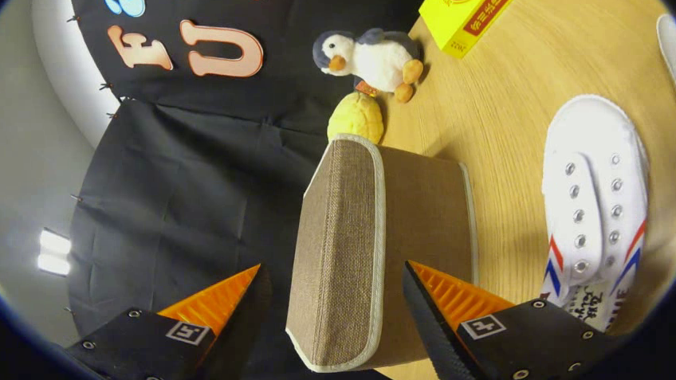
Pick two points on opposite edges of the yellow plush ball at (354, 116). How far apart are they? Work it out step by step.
Real size ≈ 12.2 cm
Edge pixels: (331, 115), (383, 118)
Size in the image = √((383 - 331)² + (118 - 115)²) = 52 px
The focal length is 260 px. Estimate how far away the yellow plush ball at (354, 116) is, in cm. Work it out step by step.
Depth = focal length · real size / size in the image = 260 · 12.2 / 52 = 61.0 cm
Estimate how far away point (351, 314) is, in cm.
17.8
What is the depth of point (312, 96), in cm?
104.2
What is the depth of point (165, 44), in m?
0.76
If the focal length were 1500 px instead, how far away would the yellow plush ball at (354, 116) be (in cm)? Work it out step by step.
Depth = focal length · real size / size in the image = 1500 · 12.2 / 52 = 351.9 cm
